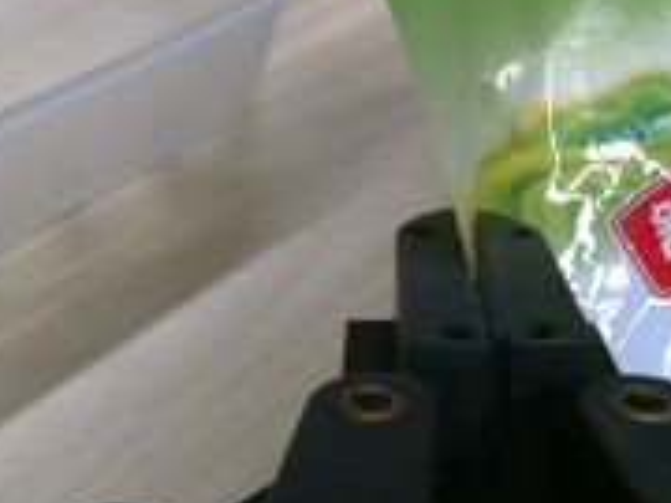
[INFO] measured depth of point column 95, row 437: 16.1 cm.
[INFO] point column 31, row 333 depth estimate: 16.9 cm.
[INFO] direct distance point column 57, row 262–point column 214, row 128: 4.7 cm.
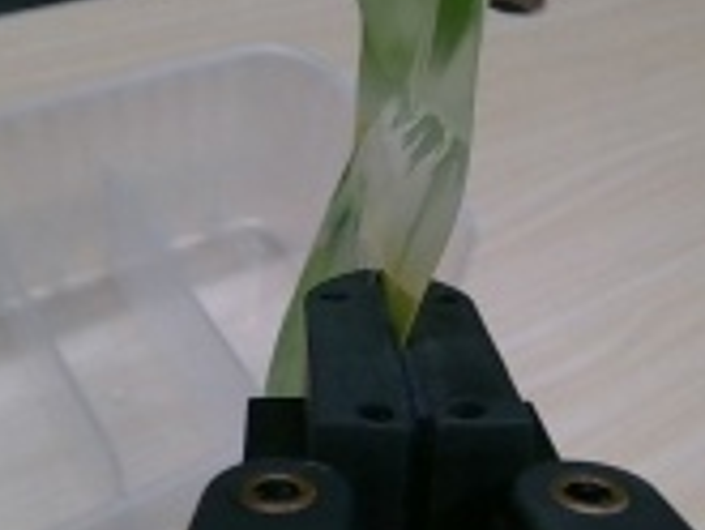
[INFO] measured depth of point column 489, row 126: 52.2 cm.
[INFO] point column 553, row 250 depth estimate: 46.2 cm.
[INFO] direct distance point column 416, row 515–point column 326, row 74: 30.8 cm.
